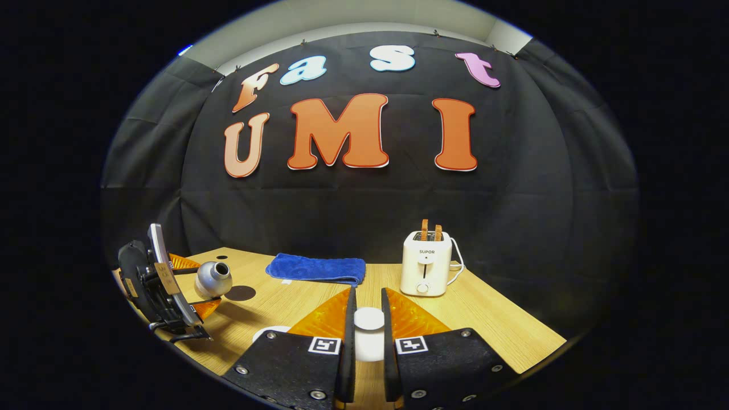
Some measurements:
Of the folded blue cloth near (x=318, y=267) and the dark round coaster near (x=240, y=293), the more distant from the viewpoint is the folded blue cloth.
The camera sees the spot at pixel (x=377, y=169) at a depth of 57.1 cm.
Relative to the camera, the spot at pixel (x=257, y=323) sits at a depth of 25.6 cm.
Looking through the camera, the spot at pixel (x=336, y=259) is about 63.5 cm away.
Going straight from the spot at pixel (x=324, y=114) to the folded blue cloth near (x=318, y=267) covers 60.8 cm.
